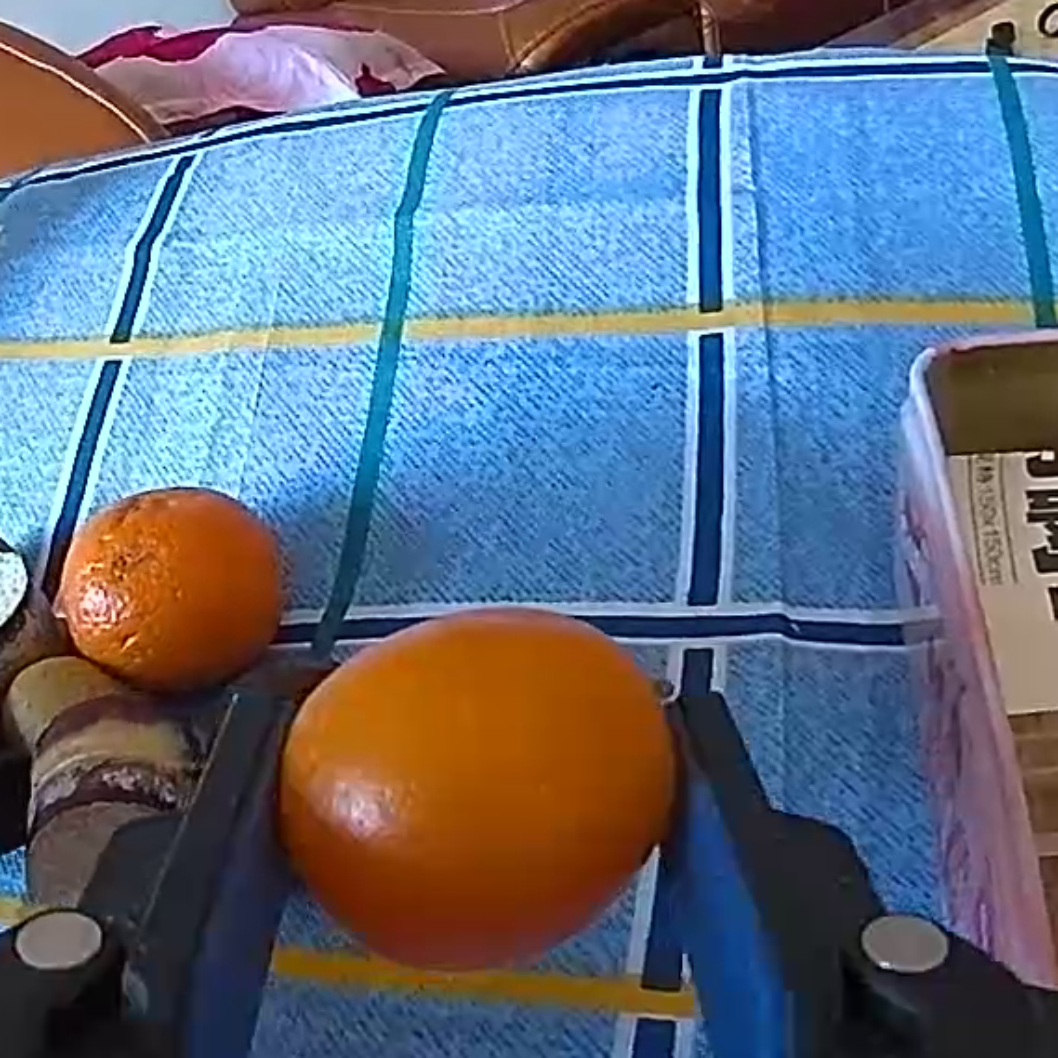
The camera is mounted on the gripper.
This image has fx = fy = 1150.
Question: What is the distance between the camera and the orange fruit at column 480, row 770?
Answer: around 4.0 in

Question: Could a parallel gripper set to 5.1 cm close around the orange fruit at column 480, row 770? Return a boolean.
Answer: true

